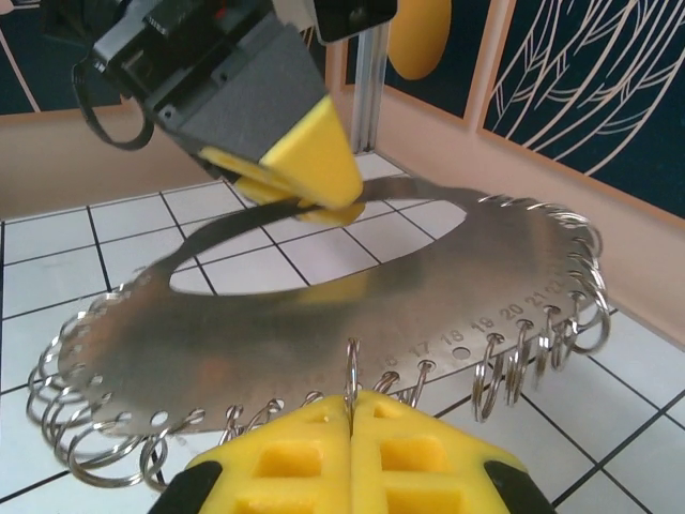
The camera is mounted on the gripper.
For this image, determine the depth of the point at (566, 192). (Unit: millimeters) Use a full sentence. From the lens, the point at (566, 192) is about 551 millimeters away.
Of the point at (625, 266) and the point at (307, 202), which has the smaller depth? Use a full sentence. In the comparison between the point at (625, 266) and the point at (307, 202), the closer to the camera is the point at (307, 202).
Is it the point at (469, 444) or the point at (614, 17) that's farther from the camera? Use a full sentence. Given the point at (469, 444) and the point at (614, 17), the farther one from the lens is the point at (614, 17).
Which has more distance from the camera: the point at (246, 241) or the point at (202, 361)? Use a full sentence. Seen from the camera, of the point at (202, 361) and the point at (246, 241) the further one is the point at (246, 241).
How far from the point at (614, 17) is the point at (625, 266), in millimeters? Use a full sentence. The vector from the point at (625, 266) to the point at (614, 17) has a length of 280 millimeters.
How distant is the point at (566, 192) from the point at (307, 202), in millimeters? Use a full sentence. The Euclidean distance from the point at (307, 202) to the point at (566, 192) measures 478 millimeters.
